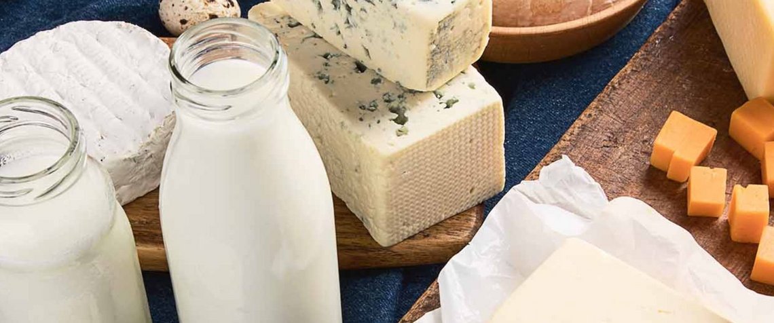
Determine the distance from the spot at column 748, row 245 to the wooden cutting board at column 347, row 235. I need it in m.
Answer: About 0.183 m.
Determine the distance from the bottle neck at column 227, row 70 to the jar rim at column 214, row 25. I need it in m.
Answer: About 0.017 m.
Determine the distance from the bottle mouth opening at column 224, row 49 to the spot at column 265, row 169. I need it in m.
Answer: About 0.045 m.
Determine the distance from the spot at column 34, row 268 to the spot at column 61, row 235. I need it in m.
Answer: About 0.017 m.
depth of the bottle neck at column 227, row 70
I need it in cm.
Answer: About 62.1 cm.
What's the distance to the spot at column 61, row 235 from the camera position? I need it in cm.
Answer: About 63.6 cm.
